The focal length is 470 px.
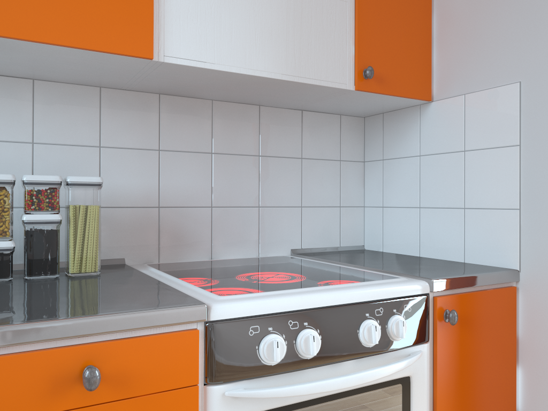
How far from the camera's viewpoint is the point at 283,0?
1.37 metres

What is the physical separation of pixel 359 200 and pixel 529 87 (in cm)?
77

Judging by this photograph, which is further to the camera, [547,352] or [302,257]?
[302,257]

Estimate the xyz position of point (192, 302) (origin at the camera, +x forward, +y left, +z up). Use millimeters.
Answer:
(923, 131, -198)

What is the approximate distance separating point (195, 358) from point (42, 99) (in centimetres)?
92

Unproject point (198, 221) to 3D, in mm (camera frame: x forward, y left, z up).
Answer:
(1617, 208, -72)

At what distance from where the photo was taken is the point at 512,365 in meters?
1.37

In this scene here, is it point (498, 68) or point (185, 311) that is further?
point (498, 68)

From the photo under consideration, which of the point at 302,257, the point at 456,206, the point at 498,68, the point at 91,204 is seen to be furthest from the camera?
the point at 302,257

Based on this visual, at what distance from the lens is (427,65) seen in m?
1.64

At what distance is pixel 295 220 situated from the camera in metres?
1.81

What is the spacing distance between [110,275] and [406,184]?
3.61ft

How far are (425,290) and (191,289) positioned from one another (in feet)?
1.93

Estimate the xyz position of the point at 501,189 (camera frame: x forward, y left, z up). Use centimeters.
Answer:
(143, -73, 3)

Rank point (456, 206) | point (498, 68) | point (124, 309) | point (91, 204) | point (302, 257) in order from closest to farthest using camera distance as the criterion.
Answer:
point (124, 309) < point (91, 204) < point (498, 68) < point (456, 206) < point (302, 257)

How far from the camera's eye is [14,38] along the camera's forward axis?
1033mm

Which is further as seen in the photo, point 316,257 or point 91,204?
point 316,257

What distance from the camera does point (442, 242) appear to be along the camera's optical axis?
162 centimetres

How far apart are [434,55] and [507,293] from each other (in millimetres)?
835

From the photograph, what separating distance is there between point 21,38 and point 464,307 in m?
1.27

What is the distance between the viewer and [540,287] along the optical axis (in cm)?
133

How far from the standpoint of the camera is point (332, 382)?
0.99m

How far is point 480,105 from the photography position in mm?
1495
